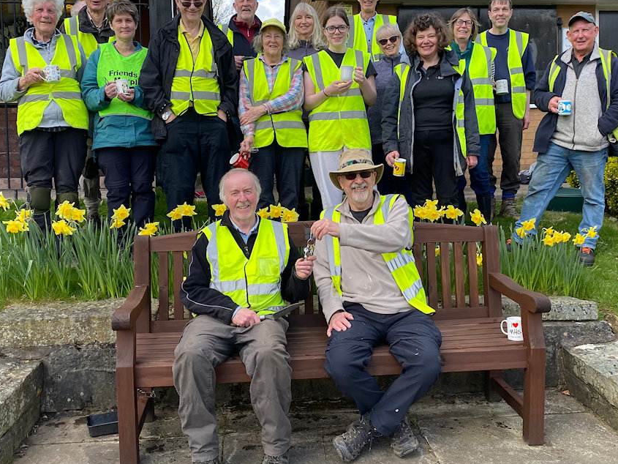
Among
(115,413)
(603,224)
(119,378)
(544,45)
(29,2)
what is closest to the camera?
(119,378)

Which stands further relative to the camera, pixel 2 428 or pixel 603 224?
pixel 603 224

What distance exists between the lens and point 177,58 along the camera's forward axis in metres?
4.36

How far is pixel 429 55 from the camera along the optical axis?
14.9 ft

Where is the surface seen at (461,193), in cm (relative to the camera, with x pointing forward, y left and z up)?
(483, -117, 30)

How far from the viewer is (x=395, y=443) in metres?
3.15

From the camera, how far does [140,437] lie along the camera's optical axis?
3442 mm

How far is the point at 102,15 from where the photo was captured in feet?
16.3

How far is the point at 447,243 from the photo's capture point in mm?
3696

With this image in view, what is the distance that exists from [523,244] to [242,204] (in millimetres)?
2064

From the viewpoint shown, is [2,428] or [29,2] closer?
[2,428]

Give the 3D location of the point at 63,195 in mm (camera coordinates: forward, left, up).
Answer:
(4580, 1788, 270)

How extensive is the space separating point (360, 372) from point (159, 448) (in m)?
1.15

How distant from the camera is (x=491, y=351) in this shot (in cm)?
317

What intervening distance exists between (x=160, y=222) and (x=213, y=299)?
2620mm

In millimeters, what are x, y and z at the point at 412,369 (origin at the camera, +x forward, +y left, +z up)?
(3030, -493, -648)

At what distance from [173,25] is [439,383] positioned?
300 cm

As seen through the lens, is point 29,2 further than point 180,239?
Yes

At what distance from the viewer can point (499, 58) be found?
573cm

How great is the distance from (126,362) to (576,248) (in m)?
3.75

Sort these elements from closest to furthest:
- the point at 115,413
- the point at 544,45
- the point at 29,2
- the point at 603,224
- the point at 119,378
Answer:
the point at 119,378 < the point at 115,413 < the point at 29,2 < the point at 603,224 < the point at 544,45

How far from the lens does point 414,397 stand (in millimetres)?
3040

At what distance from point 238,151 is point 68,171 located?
4.30ft
